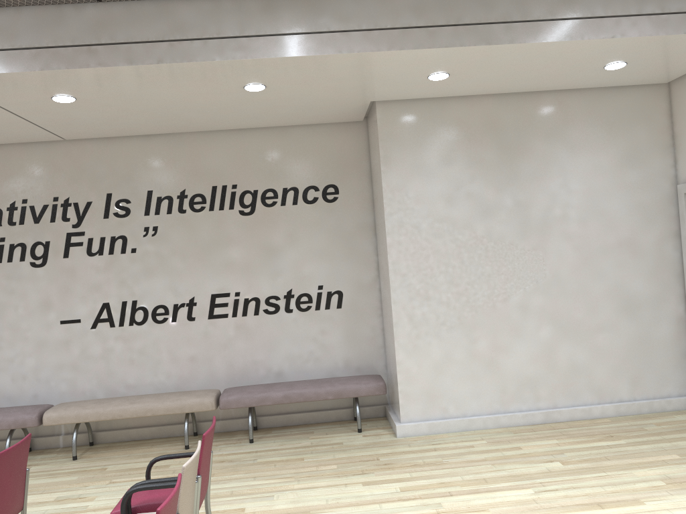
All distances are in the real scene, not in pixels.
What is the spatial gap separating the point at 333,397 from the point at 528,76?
383 centimetres

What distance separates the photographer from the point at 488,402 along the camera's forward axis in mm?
6270

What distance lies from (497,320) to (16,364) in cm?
543

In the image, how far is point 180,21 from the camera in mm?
4587

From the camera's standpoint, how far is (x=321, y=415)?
6.95 metres

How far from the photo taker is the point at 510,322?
6.29 metres

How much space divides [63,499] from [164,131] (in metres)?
3.91

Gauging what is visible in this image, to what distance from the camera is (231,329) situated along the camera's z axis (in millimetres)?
6953

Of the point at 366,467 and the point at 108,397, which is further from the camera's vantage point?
the point at 108,397

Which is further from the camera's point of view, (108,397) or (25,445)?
(108,397)

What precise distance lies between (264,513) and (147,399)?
2.46 meters

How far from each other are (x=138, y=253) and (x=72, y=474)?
244cm

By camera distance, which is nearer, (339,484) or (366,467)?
(339,484)

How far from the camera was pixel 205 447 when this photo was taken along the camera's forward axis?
12.1 feet

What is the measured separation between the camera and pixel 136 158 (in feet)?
22.6

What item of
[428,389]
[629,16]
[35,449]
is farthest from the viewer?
[35,449]

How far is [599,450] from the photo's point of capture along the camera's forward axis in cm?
534

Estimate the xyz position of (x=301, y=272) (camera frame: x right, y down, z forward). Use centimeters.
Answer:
(-49, 17, 701)

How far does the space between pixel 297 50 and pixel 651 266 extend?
4413 millimetres

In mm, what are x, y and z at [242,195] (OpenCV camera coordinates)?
(-1183, -734, 6971)

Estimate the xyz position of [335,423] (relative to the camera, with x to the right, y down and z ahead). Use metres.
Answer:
(-0.09, 1.92, 6.86)

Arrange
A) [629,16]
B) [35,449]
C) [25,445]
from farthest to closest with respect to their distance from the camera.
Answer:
[35,449], [629,16], [25,445]

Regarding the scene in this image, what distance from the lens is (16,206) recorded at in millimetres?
6813
